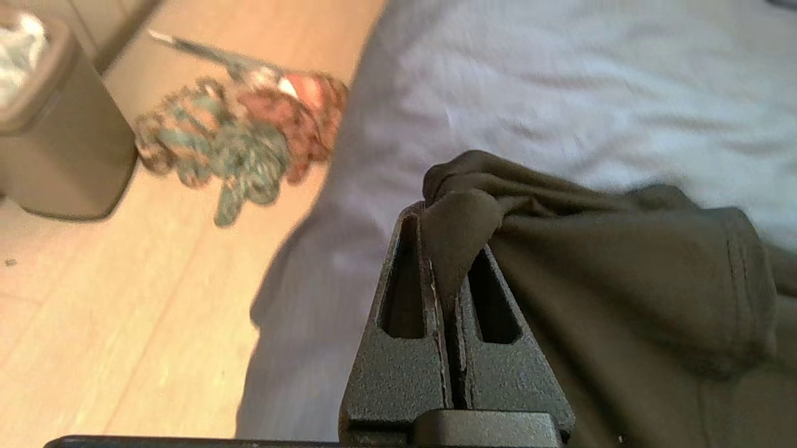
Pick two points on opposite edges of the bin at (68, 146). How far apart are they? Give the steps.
True size ~ 35.2 cm
Edges: (68, 28), (68, 218)
Size in pixels = 218 - 28 = 190 px
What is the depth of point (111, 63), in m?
1.002
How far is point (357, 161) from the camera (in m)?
0.292
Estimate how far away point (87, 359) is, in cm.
70.0
